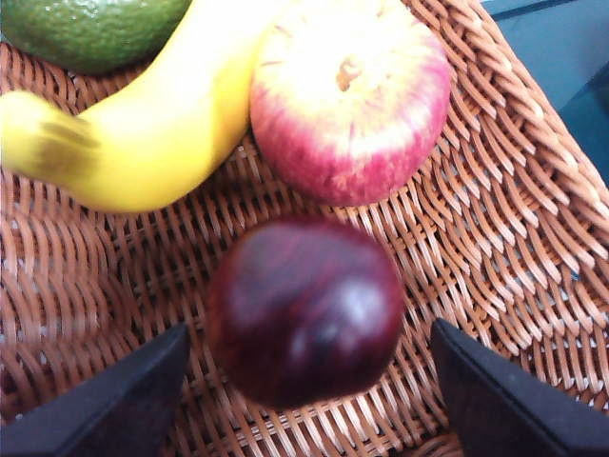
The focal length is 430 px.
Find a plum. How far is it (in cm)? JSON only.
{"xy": [305, 309], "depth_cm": 11.1}
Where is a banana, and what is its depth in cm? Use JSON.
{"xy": [143, 143], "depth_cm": 12.7}
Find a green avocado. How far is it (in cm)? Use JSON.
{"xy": [90, 29], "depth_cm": 16.4}
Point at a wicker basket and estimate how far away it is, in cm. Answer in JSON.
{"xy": [496, 219], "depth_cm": 16.4}
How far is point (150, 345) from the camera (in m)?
0.107
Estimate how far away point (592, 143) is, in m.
0.221
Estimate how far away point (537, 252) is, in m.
0.154
